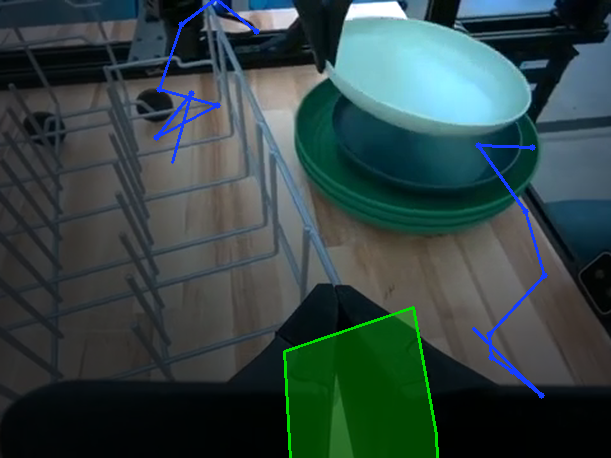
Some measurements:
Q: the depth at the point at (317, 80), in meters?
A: 0.584 metres
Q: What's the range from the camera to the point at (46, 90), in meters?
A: 0.557 metres
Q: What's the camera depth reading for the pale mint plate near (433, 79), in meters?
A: 0.422 metres
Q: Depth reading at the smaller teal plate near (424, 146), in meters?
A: 0.435 metres
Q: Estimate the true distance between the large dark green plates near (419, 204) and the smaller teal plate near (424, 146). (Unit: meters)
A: 0.091 metres
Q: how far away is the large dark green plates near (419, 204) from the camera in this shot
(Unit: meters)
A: 0.373 metres
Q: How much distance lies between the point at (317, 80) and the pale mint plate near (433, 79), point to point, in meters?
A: 0.206 metres
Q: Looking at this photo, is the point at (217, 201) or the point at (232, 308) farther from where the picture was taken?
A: the point at (217, 201)
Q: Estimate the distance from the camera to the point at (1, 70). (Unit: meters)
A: 0.556 metres
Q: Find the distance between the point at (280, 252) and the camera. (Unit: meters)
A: 0.404 metres
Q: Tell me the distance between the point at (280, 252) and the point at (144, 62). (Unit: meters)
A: 0.319 metres
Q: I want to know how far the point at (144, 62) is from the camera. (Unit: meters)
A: 0.521 metres
